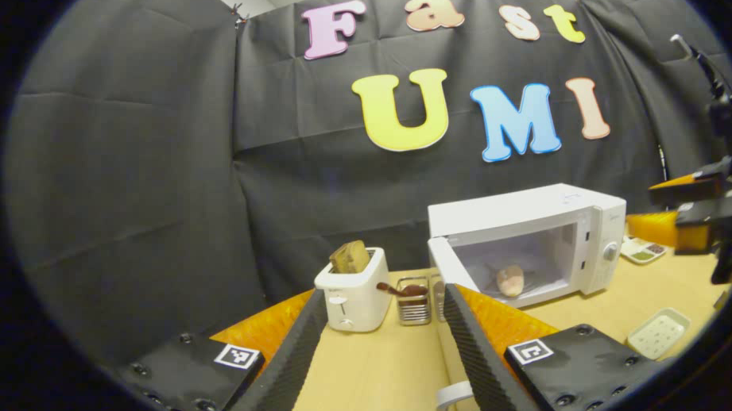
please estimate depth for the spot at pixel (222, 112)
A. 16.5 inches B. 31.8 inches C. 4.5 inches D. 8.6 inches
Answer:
B. 31.8 inches
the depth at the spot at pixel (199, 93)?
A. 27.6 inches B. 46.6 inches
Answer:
A. 27.6 inches
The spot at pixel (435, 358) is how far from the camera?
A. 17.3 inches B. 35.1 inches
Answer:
A. 17.3 inches
